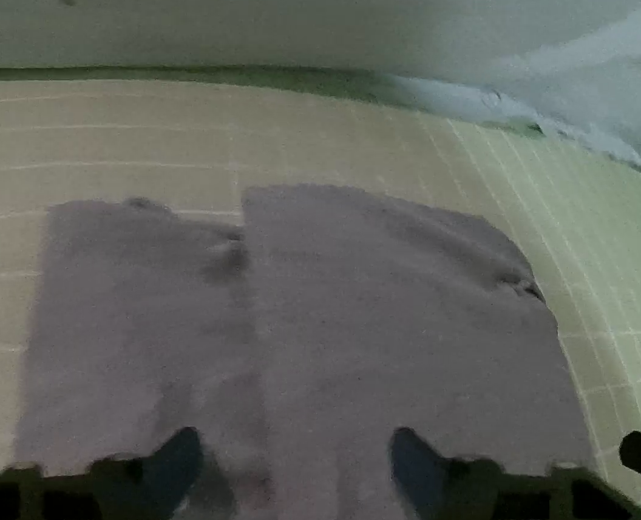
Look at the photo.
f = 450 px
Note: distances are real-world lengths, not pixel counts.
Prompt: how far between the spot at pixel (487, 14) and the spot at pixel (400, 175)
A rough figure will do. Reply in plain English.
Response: The spot at pixel (487, 14) and the spot at pixel (400, 175) are 0.22 meters apart.

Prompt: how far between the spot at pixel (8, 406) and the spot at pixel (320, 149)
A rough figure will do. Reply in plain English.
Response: The spot at pixel (8, 406) and the spot at pixel (320, 149) are 0.26 meters apart.

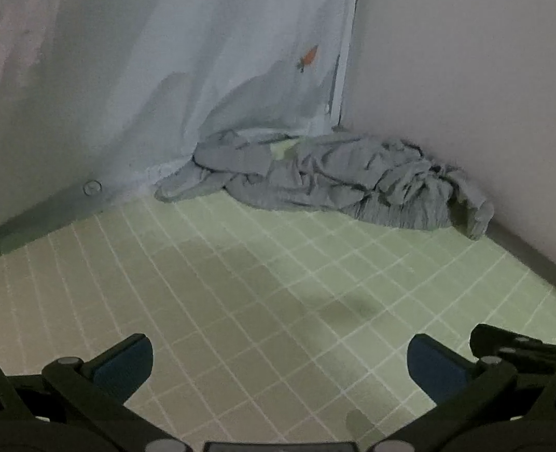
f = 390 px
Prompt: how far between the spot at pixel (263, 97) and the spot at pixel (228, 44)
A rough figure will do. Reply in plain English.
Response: The spot at pixel (263, 97) and the spot at pixel (228, 44) are 0.12 meters apart.

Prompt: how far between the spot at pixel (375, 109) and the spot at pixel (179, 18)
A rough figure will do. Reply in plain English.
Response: The spot at pixel (375, 109) and the spot at pixel (179, 18) are 0.44 meters apart.

